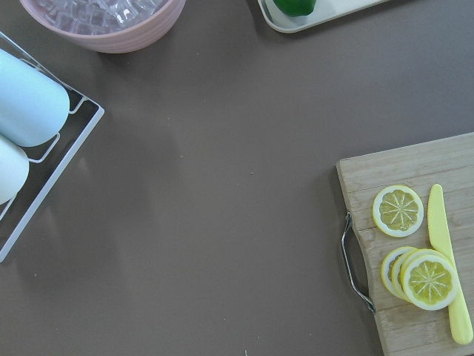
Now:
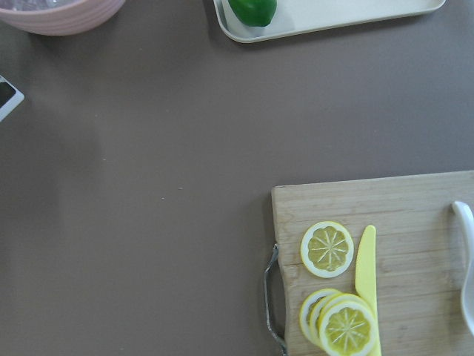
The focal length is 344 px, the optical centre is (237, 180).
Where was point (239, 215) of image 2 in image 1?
[309, 190]
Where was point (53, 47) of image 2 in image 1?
[122, 63]
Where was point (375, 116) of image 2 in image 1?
[425, 81]
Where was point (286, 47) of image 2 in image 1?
[330, 31]
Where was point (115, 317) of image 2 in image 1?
[212, 294]
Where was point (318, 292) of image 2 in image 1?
[395, 251]
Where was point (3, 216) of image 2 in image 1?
[103, 216]
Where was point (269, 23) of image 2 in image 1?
[312, 11]
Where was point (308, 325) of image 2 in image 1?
[391, 281]
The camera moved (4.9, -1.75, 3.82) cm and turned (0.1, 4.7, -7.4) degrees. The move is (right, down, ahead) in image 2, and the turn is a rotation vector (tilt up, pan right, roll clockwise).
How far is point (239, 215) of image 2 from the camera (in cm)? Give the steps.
Same point in image 1: (309, 190)
Lens distortion: small
With the camera's turn undone = (309, 190) rotated by (-0.1, -4.7, 7.4) degrees = (278, 198)
Disparity in x = 278 - 239 = 39 px
Pixels from centre = 278 - 237 = 41 px
Depth = (focal length * move right - pixels from centre * move ahead) / disparity = (344 * 4.9 - 41 * 3.82) / 39 = (1685.6 - 156.62) / 39 = 1528.98 / 39 = 39.2 cm
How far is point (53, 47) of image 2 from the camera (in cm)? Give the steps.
Same point in image 1: (122, 63)
Lens distortion: small
With the camera's turn undone = (122, 63) rotated by (-0.1, -4.7, 7.4) degrees = (107, 44)
Disparity in x = 107 - 53 = 54 px
Pixels from centre = 107 - 237 = -130 px
Depth = (focal length * move right - pixels from centre * move ahead) / disparity = (344 * 4.9 - (-130) * 3.82) / 54 = (1685.6 - (-496.6)) / 54 = 2182.2 / 54 = 40.4 cm
